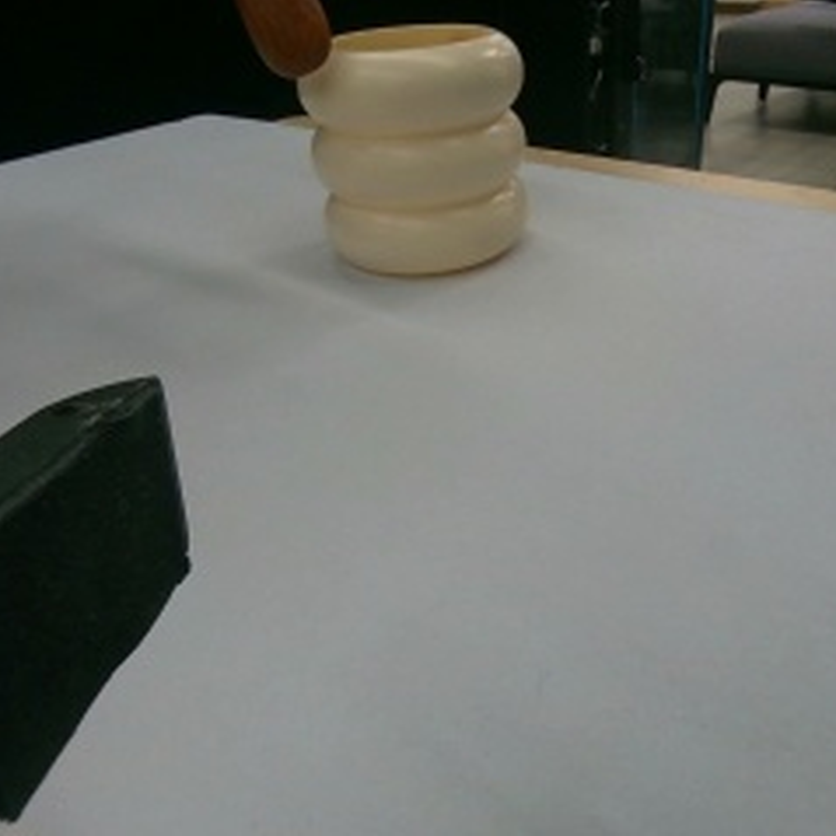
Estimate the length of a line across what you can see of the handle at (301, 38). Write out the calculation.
Actual span ≈ 3.2 cm
Edges: (250, 38), (330, 38)
Span in the image = 330 − 250 = 80 px
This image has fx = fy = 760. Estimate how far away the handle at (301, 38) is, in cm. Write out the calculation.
Distance from the camera = focal length × actual span ÷ span in the image = 760 × 3.2 ÷ 80 = 30.4 cm
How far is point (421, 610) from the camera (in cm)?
19.0
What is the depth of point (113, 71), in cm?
88.6
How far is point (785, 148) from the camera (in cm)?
306.8
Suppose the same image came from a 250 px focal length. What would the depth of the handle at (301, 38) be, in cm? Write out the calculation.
Distance from the camera = focal length × actual span ÷ span in the image = 250 × 3.2 ÷ 80 = 10.0 cm
